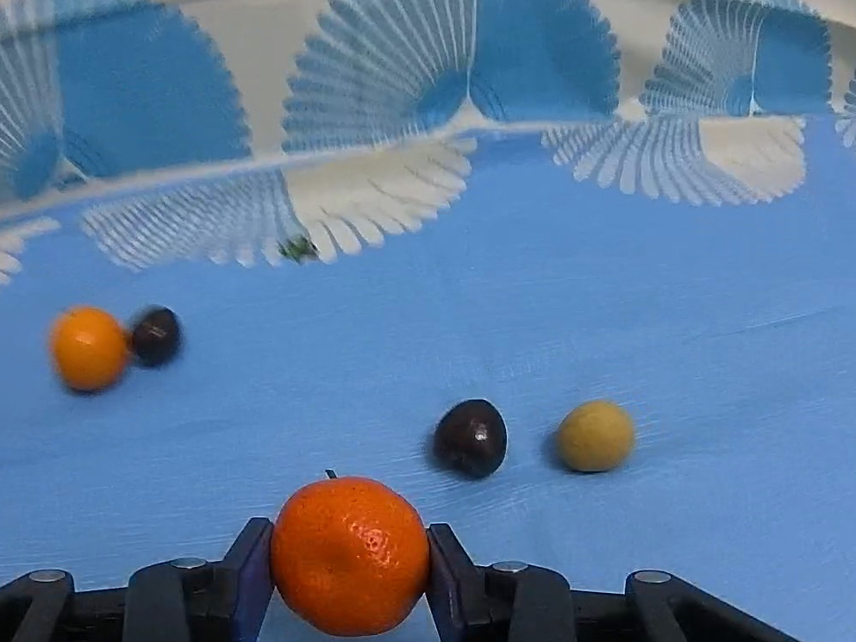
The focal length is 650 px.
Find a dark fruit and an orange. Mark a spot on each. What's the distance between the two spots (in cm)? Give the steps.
Dark fruit: pixel (157, 336), depth: about 28.8 cm
Orange: pixel (88, 347), depth: about 27.6 cm
Gap in the image plane: about 3.0 cm
Depth gap = 28.8 - 27.6 = 1.2 cm
Distance = sqrt(gap in the image plane^2 + depth gap^2) = sqrt(3.0^2 + 1.2^2) = 3.2 cm
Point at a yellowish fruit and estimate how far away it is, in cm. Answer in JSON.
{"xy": [594, 435], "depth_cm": 22.0}
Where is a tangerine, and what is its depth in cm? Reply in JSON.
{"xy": [349, 554], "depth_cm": 12.0}
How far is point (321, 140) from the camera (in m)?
0.443
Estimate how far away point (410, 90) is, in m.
0.436
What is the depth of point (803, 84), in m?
0.481
